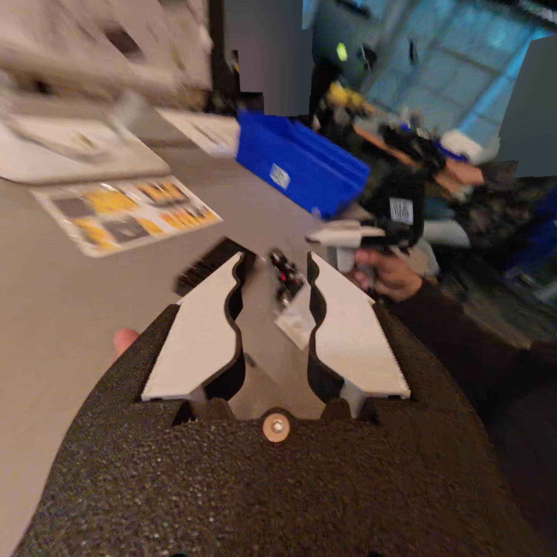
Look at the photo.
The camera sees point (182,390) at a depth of 6.3 cm.
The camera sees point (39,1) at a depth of 22.0 cm.
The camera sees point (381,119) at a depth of 473.6 cm.
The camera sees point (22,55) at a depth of 21.6 cm.
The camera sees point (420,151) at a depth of 139.0 cm.
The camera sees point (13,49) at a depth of 21.0 cm.
